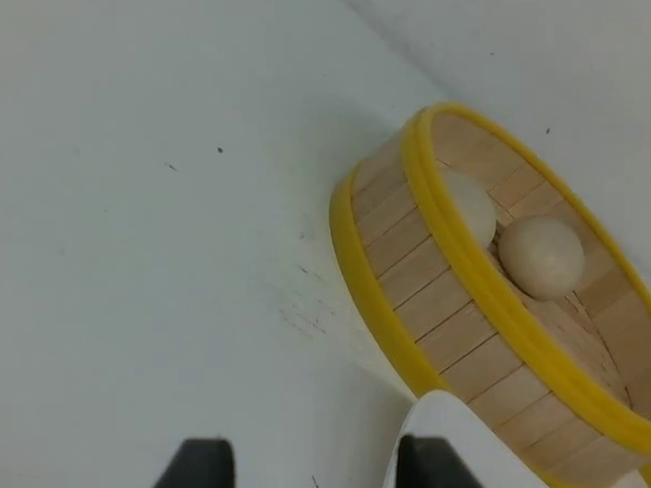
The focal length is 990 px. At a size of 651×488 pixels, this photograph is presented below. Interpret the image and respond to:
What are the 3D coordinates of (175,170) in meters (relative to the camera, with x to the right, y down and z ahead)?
(-0.063, -0.031, 0.414)

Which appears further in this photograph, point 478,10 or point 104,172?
point 478,10

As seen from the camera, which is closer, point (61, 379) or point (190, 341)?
point (61, 379)

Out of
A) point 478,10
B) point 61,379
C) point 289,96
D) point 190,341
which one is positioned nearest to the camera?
point 61,379

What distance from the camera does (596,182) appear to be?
0.876 meters

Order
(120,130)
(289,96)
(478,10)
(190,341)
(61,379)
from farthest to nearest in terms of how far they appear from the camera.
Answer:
1. (478,10)
2. (289,96)
3. (120,130)
4. (190,341)
5. (61,379)

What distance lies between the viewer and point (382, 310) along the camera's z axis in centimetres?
45.2

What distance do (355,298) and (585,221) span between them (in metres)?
0.229

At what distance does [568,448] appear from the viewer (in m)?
0.468

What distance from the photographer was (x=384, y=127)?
65.0 centimetres

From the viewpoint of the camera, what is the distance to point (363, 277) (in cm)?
45.8

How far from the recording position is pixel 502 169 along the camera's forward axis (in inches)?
24.56

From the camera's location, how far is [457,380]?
451 millimetres

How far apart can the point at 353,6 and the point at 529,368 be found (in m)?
0.417

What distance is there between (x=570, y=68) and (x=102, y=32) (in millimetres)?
473

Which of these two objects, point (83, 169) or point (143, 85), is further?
point (143, 85)

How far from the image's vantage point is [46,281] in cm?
30.9

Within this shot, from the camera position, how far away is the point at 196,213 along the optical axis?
404 mm

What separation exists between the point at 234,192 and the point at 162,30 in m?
0.107

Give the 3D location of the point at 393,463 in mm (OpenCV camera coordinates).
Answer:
(26, 83, 376)

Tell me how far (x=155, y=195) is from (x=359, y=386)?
4.56 inches

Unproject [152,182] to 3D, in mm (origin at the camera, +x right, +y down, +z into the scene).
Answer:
(-70, -25, 394)

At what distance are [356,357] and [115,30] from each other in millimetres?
188
